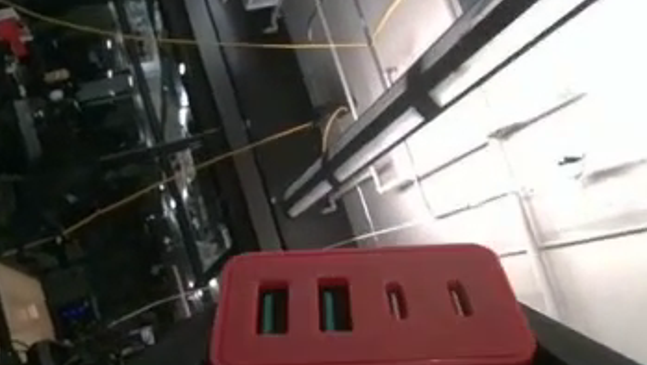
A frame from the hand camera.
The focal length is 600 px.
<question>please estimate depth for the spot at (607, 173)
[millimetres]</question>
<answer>Roughly 2169 millimetres.</answer>
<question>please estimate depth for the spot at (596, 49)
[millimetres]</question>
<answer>Roughly 1894 millimetres.</answer>
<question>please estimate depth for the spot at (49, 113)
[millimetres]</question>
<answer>Roughly 4580 millimetres.</answer>
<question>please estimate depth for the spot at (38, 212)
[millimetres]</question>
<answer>Roughly 4337 millimetres.</answer>
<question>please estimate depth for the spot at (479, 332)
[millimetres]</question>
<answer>Roughly 86 millimetres.</answer>
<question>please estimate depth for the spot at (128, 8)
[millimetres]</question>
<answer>Roughly 4904 millimetres.</answer>
